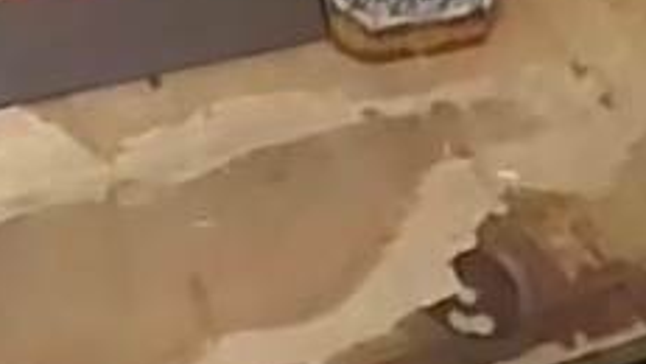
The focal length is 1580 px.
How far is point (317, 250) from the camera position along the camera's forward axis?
1.665 ft

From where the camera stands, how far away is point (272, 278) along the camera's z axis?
50.0cm

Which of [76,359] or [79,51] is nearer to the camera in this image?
[76,359]

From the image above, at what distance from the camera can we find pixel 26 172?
524mm

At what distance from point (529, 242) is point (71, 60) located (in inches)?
6.75

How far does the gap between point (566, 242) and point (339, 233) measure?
72mm

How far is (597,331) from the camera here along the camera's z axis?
48.4cm

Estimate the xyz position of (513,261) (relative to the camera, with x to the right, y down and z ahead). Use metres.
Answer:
(0.060, 0.025, 0.499)

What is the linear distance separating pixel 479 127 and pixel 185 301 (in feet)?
0.39

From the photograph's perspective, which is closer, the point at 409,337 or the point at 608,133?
the point at 409,337

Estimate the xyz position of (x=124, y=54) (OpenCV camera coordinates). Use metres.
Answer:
(-0.069, -0.044, 0.548)

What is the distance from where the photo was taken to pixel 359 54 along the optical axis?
554mm

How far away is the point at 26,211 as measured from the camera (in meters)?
0.51

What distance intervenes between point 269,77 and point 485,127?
0.254 feet

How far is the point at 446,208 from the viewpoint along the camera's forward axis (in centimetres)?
51.4

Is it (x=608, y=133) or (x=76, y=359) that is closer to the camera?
(x=76, y=359)

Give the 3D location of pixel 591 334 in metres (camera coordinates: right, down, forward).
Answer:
(0.082, 0.046, 0.484)

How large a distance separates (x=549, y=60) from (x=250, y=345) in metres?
0.15

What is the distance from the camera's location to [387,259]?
50.3cm

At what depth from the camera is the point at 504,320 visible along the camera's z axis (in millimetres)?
485

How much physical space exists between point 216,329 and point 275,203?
5.3 centimetres
